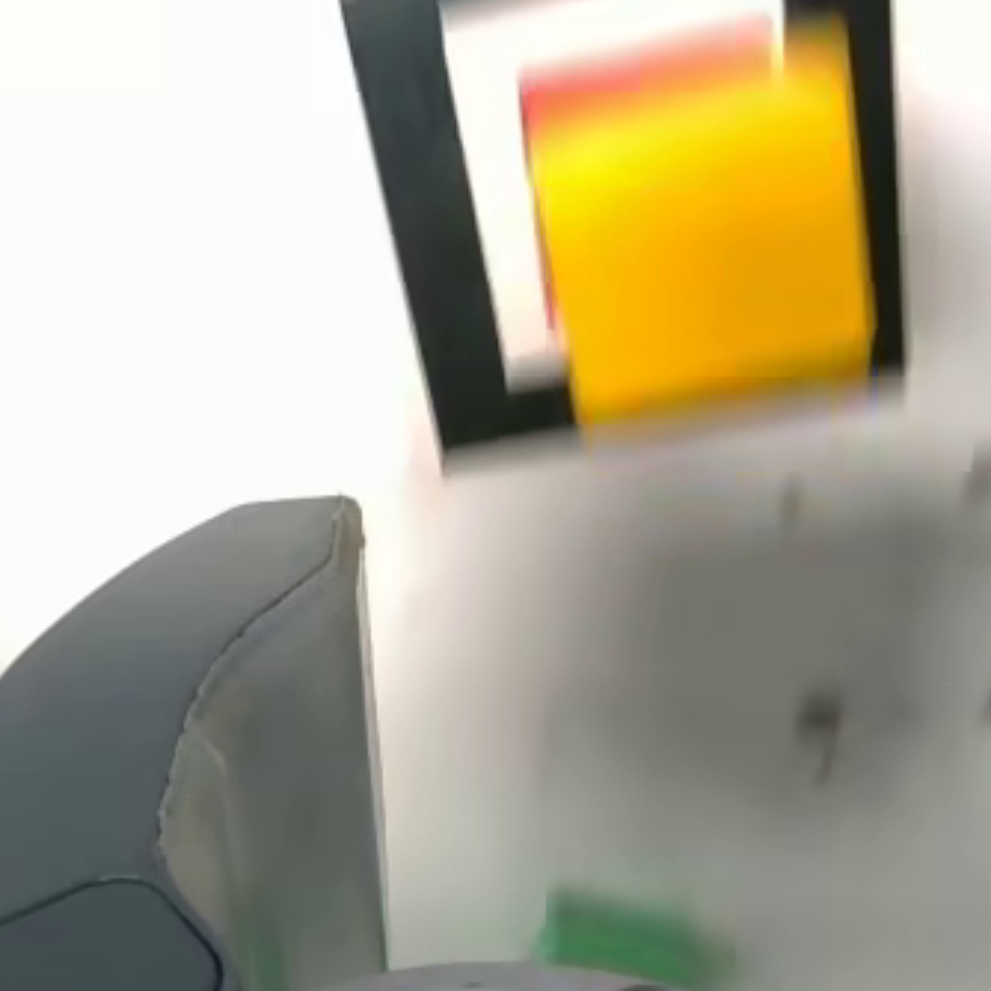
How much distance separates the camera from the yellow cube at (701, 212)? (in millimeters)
I'd say 176 mm.
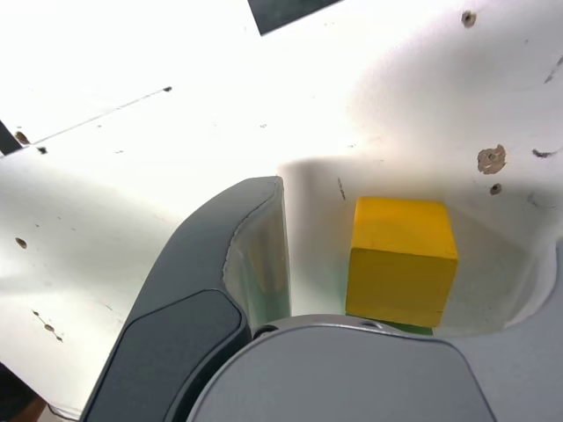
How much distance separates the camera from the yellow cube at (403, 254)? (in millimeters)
I'd say 125 mm.
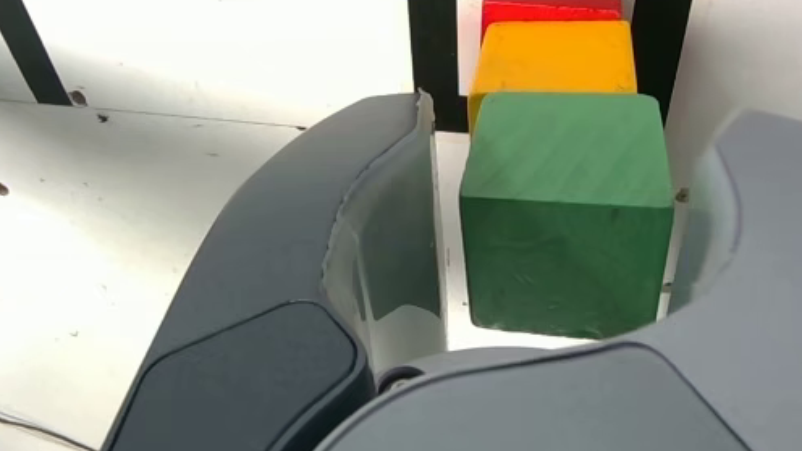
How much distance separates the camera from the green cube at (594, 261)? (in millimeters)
I'd say 114 mm.
